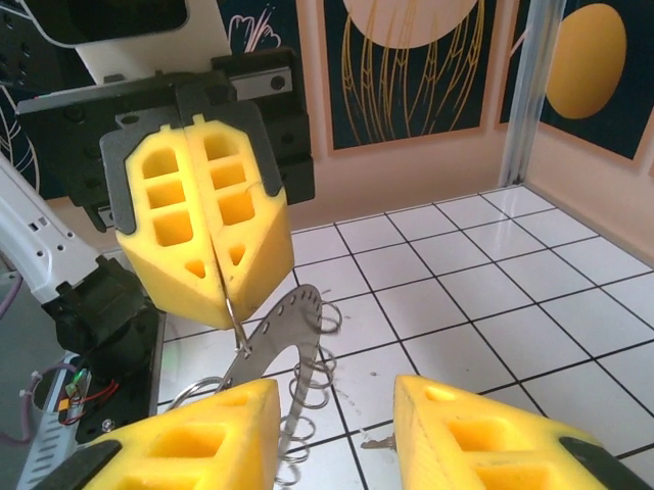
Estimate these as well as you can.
[request] Figure out the distance from the fingertips to the small silvery key at column 379, row 443. Measure in mm. A rough figure will do. Tell me briefly.
[reply] 354 millimeters in a straight line.
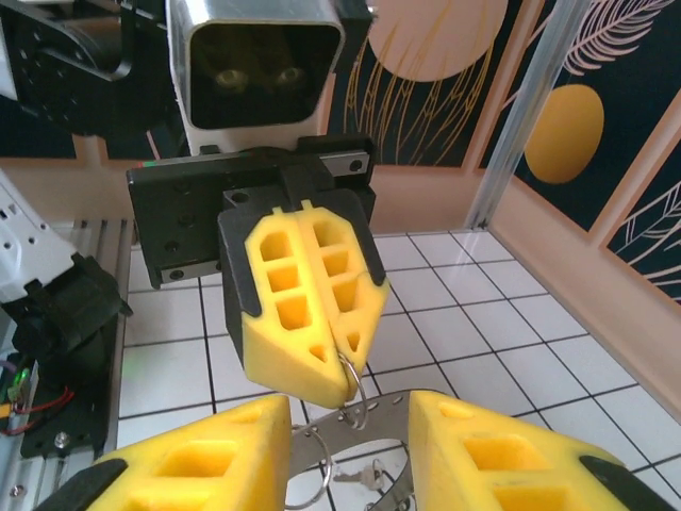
[request] Figure out the distance from the fingertips to the keys at column 367, row 473. Measure in mm. A rough figure will do. Tell me briefly.
[reply] 403 millimeters in a straight line.
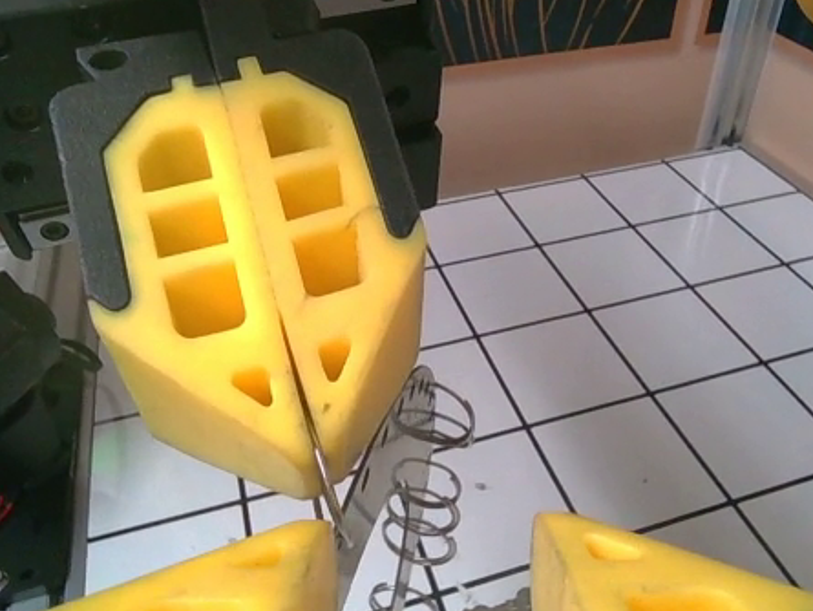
[request] Figure out the distance from the fingertips to the keys at column 499, row 610. Measure in mm. A rough figure will do. Tell me briefly.
[reply] 353 millimeters in a straight line.
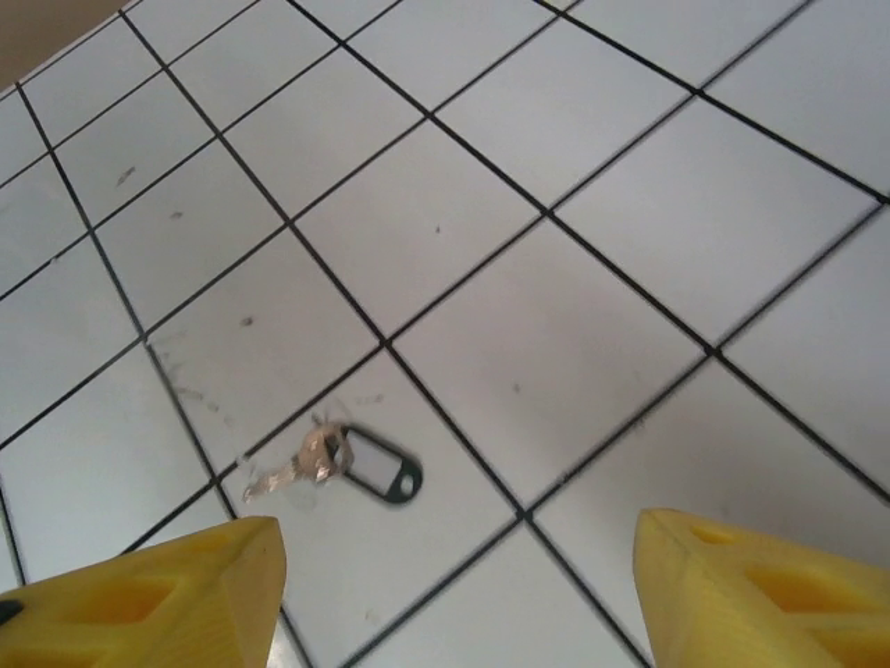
[request] Figure out the distance from the fingertips to the keys at column 335, row 466. Measure in mm. A rough figure will do. Tell me briefly.
[reply] 155 millimeters in a straight line.
